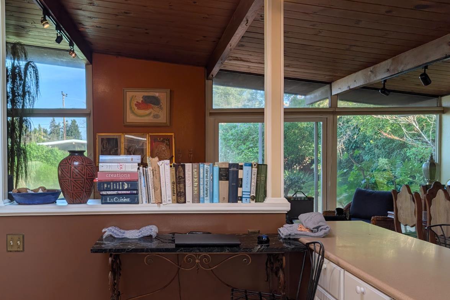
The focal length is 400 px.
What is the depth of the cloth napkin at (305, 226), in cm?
248.0
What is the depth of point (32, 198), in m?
2.58
